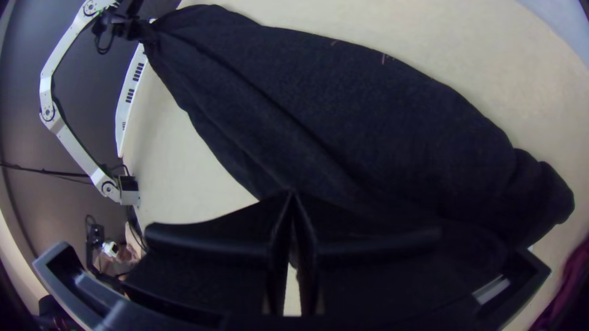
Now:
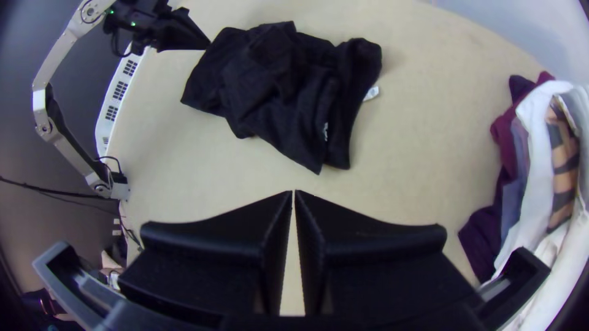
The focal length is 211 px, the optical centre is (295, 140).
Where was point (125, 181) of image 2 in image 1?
[136, 186]
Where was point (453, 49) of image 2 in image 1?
[574, 125]
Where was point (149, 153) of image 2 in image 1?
[154, 168]
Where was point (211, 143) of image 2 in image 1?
[213, 191]
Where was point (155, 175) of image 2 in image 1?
[160, 197]
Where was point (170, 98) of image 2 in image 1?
[173, 106]
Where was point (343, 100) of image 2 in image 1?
[417, 216]
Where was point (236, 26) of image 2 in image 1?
[253, 12]
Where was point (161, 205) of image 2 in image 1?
hidden
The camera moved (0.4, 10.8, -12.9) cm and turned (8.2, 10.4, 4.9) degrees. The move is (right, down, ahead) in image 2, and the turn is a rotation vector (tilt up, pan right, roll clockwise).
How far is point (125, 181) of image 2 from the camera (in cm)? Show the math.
Match in image 1: (136, 186)
Lens distortion: too large to triangulate
Depth ≈ 47.3 cm
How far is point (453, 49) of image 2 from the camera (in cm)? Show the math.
Match in image 1: (574, 125)
Lens distortion: too large to triangulate
Depth ≈ 21.9 cm
